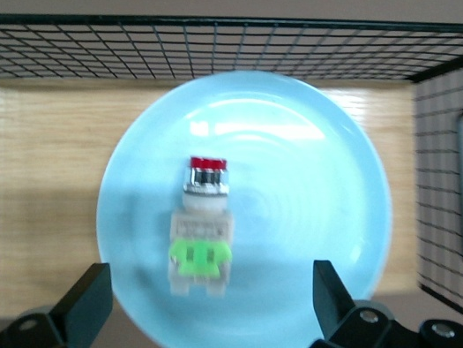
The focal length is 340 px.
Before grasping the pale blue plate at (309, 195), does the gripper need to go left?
No

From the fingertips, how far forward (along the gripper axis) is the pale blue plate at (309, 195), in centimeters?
~8.1 centimeters

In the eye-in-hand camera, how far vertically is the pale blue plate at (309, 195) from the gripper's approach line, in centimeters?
Up: 1.6 centimeters

